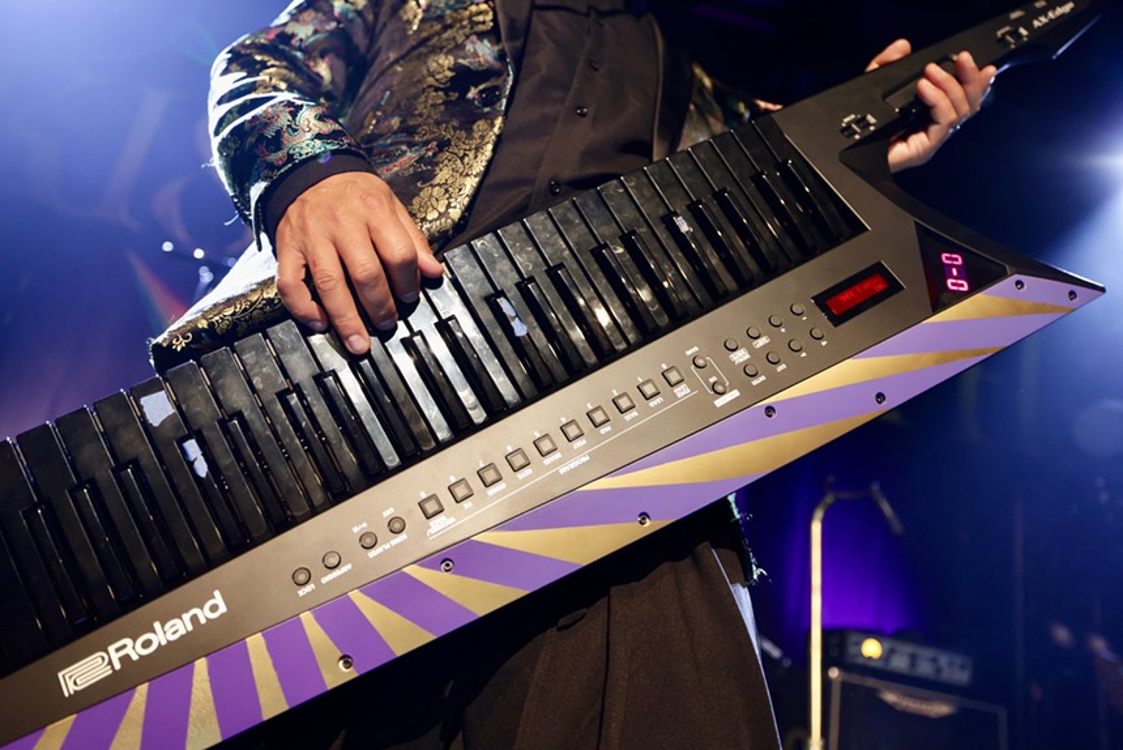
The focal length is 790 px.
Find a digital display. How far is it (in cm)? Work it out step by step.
Location: (858, 293)
Opposite edges: (822, 310), (895, 276)
Apparent span = √((895 − 822)² + (310 − 276)²) = 81 px
Actual span ≈ 5.9 cm
Distance from the camera = focal length × actual span / apparent span = 790 × 5.9 / 81 = 57.5 cm
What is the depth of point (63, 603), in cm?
43.5
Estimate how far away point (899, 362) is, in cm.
55.2
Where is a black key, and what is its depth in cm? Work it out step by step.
Location: (75, 521)
Opposite edges: (31, 429), (118, 613)
Apparent span = √((118 − 31)² + (613 − 429)²) = 204 px
Actual span ≈ 11.5 cm
Distance from the camera = focal length × actual span / apparent span = 790 × 11.5 / 204 = 44.5 cm
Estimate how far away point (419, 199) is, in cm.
69.8
